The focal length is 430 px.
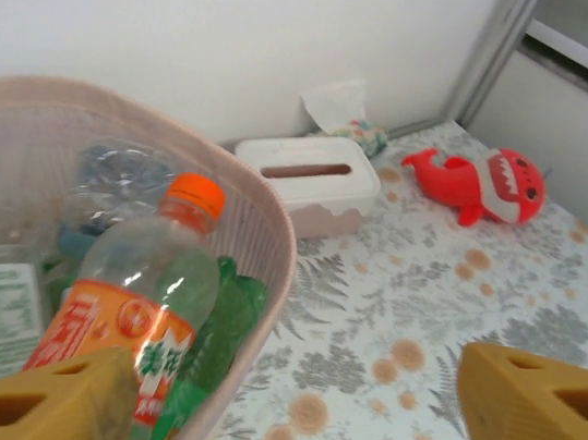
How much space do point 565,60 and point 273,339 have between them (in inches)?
30.22

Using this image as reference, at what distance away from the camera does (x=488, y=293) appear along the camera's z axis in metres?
0.62

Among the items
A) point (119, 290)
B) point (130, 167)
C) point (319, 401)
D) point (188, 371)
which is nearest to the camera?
point (119, 290)

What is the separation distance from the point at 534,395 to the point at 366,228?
593mm

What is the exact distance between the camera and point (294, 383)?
1.576 feet

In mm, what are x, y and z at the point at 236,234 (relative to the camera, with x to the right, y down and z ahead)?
(-36, 9, 270)

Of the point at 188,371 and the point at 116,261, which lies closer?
the point at 116,261

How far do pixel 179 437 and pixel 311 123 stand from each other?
622 millimetres

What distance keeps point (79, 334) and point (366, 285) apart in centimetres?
46.0

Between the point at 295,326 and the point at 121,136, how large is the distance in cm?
32.2

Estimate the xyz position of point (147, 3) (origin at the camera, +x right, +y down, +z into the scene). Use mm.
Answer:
(-154, -229, 442)

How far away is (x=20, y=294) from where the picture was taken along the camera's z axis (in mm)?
225

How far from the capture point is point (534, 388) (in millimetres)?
71

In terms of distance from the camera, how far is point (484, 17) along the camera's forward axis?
0.82 m

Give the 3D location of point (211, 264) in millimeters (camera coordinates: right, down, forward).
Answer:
(-41, 22, 211)

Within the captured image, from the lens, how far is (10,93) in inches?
10.48

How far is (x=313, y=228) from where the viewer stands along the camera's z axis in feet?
1.97

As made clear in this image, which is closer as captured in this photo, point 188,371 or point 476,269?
point 188,371

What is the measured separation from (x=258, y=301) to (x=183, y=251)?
0.07m

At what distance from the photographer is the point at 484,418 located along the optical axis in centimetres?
8.5

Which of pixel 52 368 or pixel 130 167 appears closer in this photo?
pixel 52 368

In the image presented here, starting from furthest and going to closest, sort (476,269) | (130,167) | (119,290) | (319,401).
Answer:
(476,269) → (319,401) → (130,167) → (119,290)

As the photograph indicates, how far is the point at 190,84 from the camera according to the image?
21.40 inches
